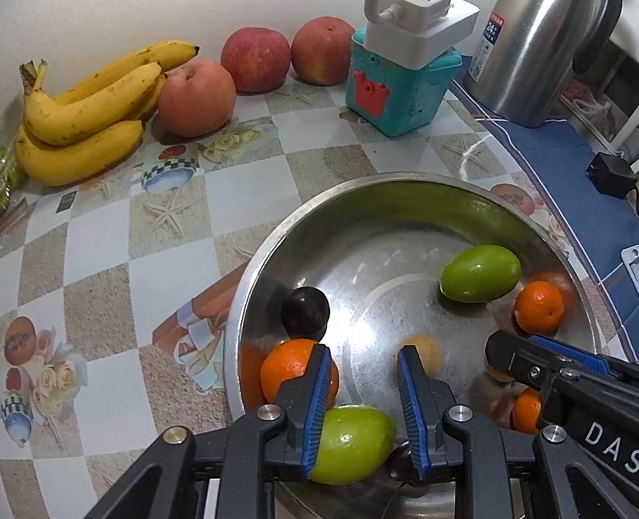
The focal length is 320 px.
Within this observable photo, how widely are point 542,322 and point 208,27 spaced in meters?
0.43

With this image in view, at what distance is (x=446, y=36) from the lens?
0.578ft

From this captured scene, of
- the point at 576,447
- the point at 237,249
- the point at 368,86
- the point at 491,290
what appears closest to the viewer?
the point at 576,447

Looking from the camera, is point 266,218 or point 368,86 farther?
point 368,86

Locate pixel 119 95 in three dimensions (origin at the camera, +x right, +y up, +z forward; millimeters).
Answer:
(-179, 141, 206)

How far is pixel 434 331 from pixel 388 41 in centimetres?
19.9

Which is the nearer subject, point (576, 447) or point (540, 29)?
point (576, 447)

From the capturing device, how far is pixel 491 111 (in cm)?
31.6

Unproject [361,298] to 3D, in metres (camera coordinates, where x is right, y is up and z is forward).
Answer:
(0.026, -0.024, 0.193)

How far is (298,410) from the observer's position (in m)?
0.08

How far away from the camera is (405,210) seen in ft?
0.68

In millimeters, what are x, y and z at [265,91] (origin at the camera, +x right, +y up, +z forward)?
(-61, 178, 298)

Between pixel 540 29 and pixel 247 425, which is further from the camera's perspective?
pixel 540 29

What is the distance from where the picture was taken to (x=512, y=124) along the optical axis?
1.002 ft

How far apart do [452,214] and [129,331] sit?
234 millimetres

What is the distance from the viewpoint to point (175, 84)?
21.6cm

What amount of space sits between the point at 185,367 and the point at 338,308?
101mm

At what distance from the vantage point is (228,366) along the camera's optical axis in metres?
0.14

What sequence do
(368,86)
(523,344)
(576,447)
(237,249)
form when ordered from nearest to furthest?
(576,447), (523,344), (237,249), (368,86)

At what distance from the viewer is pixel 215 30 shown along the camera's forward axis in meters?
0.28

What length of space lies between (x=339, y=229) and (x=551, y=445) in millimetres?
165

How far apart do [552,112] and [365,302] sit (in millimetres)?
433

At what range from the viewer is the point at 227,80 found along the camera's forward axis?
0.23 m
